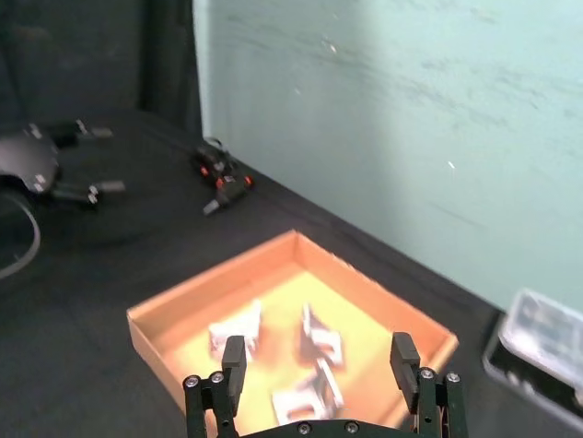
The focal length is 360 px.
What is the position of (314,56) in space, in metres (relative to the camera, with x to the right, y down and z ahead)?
(0.051, -0.358, 0.797)

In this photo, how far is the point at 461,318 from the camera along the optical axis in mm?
393

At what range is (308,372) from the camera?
312 millimetres

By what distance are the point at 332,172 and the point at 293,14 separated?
363 mm

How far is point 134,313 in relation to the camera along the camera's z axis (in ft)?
0.95

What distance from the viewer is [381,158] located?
0.76 metres

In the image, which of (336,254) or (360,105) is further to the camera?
(360,105)

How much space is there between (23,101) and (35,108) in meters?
0.02

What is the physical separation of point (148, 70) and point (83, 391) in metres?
0.81

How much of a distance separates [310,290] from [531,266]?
45.2 cm

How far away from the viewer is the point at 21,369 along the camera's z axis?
0.915 ft

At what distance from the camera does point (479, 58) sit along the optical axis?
22.72 inches

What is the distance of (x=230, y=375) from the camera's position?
0.14 meters

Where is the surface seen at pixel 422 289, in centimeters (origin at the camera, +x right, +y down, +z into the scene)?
(15.3, 8.2, 42.3)

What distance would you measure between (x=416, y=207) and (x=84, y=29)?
2.548ft

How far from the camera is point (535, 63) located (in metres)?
0.53

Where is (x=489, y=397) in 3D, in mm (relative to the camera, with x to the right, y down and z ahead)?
(174, 157, 316)

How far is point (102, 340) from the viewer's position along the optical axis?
309 mm

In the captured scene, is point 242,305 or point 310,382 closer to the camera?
point 310,382

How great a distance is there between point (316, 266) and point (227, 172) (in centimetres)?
21.1

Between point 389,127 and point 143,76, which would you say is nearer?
point 389,127

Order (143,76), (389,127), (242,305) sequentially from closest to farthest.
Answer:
(242,305)
(389,127)
(143,76)

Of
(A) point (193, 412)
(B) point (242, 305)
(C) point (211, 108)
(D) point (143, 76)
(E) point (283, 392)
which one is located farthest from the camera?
(C) point (211, 108)
